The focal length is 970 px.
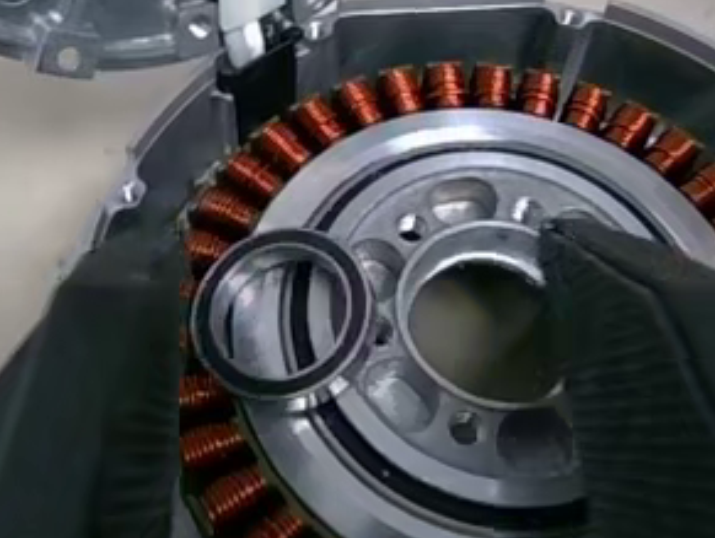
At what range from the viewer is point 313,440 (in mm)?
99

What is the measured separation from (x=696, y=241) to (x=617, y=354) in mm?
27

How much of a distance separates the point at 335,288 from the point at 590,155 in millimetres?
36

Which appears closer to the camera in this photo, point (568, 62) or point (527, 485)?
point (527, 485)

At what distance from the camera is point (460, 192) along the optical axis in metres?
0.115

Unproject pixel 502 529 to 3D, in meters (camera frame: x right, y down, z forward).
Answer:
(0.013, 0.025, 0.096)

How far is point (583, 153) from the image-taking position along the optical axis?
0.117 metres

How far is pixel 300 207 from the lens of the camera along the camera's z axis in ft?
0.363

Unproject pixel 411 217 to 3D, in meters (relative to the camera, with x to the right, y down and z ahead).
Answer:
(0.006, -0.006, 0.111)

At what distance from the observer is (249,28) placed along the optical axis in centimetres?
11.1

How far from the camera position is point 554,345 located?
0.363 feet

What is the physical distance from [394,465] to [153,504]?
24 millimetres

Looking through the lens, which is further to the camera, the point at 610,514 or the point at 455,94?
the point at 455,94

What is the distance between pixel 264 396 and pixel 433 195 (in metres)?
0.032

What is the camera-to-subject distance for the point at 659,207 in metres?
0.114

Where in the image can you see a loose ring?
[281, 318]

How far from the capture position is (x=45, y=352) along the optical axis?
80 millimetres
